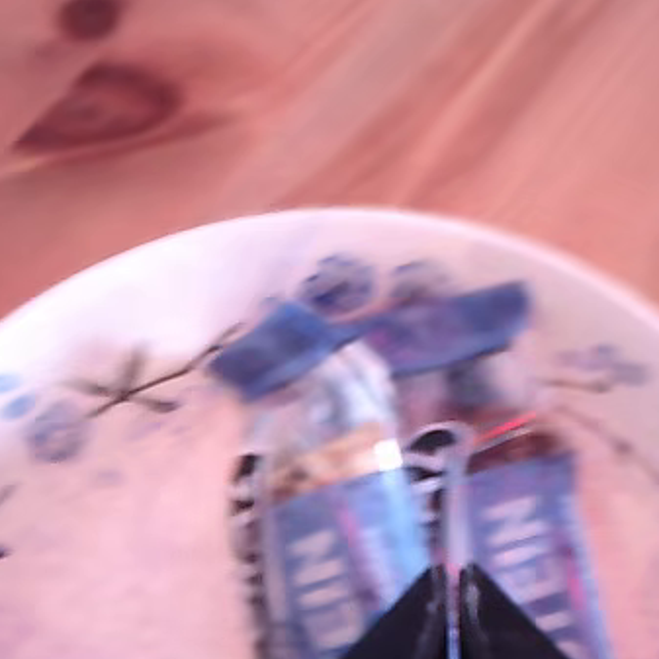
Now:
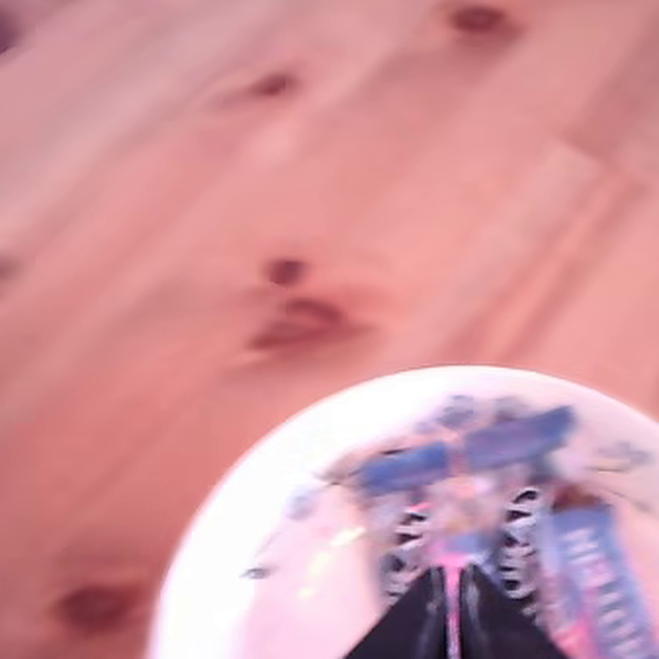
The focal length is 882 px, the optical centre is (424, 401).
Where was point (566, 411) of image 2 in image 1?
[516, 292]
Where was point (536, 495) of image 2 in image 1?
[452, 438]
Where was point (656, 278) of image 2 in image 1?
out of view
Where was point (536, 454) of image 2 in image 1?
[463, 360]
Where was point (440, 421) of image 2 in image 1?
[305, 298]
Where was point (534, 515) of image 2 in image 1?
[444, 475]
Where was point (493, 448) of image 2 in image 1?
[392, 348]
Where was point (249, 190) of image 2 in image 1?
out of view
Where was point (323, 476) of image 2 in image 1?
[115, 384]
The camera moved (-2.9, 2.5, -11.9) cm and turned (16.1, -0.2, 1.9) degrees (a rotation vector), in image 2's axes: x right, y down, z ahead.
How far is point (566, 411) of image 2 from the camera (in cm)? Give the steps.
Same point in image 1: (516, 292)
Lens distortion: small
Corrected for the turn = (516, 292) rotated by (-16.1, 0.2, -1.9) degrees = (520, 538)
Shift in y = 538 − 411 = 127 px
Pixels from centre = 538 − 401 = 137 px
Depth = (focal length × move down − pixels from centre × move ahead) / shift = (882 × 2.5 − 137 × (-11.9)) / 127 = (2205 − (-1630.3)) / 127 = 3835.3 / 127 = 30.2 cm
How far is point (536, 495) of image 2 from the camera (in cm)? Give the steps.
Same point in image 1: (452, 438)
Lens distortion: small
Corrected for the turn = (452, 438) rotated by (-16.1, 0.2, -1.9) degrees = (462, 695)
Shift in y = 695 − 495 = 200 px
Pixels from centre = 695 − 401 = 294 px
Depth = (focal length × move down − pixels from centre × move ahead) / shift = (882 × 2.5 − 294 × (-11.9)) / 200 = (2205 − (-3498.6)) / 200 = 5703.6 / 200 = 28.5 cm
